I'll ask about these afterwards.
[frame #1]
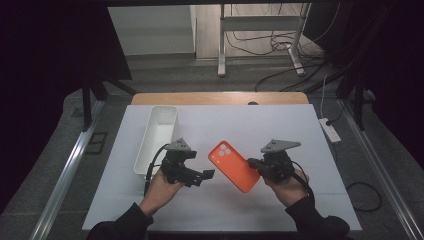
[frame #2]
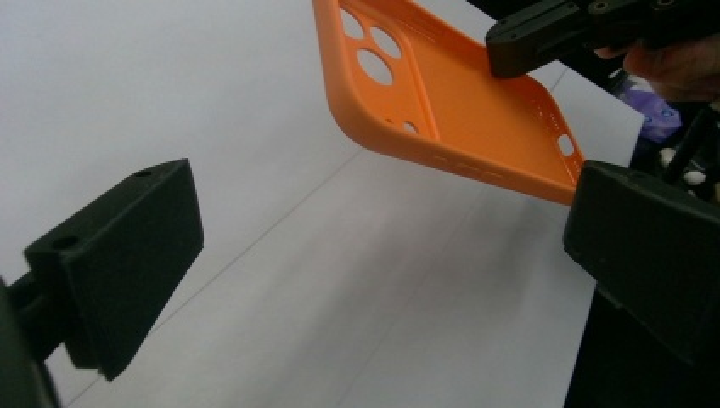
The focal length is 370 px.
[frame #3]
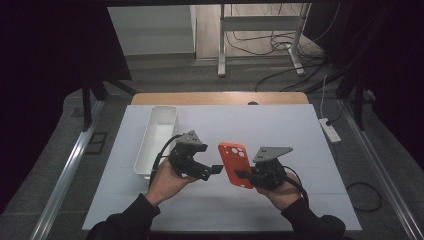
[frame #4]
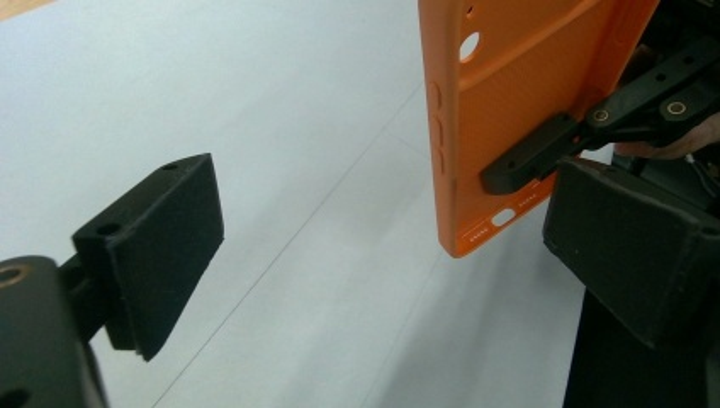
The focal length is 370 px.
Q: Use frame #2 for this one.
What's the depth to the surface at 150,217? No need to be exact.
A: 3 inches
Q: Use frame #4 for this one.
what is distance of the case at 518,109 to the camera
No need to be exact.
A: 5 inches
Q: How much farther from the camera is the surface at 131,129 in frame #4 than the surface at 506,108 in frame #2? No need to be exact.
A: 3 inches
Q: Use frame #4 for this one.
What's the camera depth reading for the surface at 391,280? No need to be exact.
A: 10 inches
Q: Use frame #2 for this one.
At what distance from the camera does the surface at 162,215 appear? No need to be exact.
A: 3 inches
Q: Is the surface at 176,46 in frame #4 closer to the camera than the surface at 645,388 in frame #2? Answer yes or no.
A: no
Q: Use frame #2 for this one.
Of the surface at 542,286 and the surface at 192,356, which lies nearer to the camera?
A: the surface at 192,356
